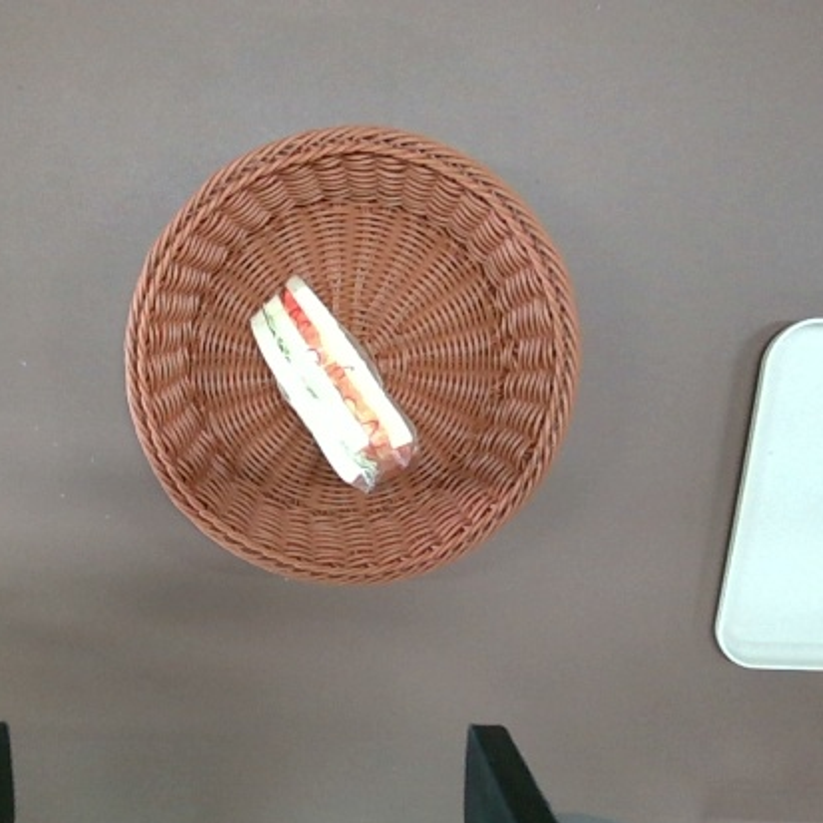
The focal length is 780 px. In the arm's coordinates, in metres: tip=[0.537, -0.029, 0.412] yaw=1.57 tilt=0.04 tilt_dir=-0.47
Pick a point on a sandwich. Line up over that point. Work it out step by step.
Sandwich: at (331, 381)
Spot straight below the gripper: (291, 451)
Gap right in the picture ≈ 0.028 m
Gap up in the picture ≈ 0.054 m
Picture right, in the arm's axes = (cos(yaw), sin(yaw)) = (cos(1.57), sin(1.57)) = (0.001, 1.000)
Picture up, in the arm's axes = (-sin(yaw), cos(yaw)) = (-1.000, 0.001)
Move = gap right · picture right + gap up · picture up = 0.028 · (0.001, 1.000) + 0.054 · (-1.000, 0.001) = (-0.054, 0.028) m
Target = tip + move = (0.537, -0.029) + (-0.054, 0.028) = (0.483, -0.001) m
Length of the move = √((-0.054)² + 0.028²) = 0.061 m
Lined up before moving (within 0.02 m)? 0.061 ≥ 0.02, so no
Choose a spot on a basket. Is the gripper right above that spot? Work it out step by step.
Basket: at (196, 321)
Spot straight below the gripper: (291, 451)
Gap right in the picture ≈ -0.064 m
Gap up in the picture ≈ 0.092 m
Picture right, in the arm's axes = (cos(yaw), sin(yaw)) = (cos(1.57), sin(1.57)) = (0.001, 1.000)
Picture up, in the arm's axes = (-sin(yaw), cos(yaw)) = (-1.000, 0.001)
Move = gap right · picture right + gap up · picture up = -0.064 · (0.001, 1.000) + 0.092 · (-1.000, 0.001) = (-0.092, -0.064) m
Target = tip + move = (0.537, -0.029) + (-0.092, -0.064) = (0.445, -0.093) m
Length of the move = √((-0.092)² + (-0.064)²) = 0.112 m
Lined up (within 0.02 m)? 0.112 ≥ 0.02, so no
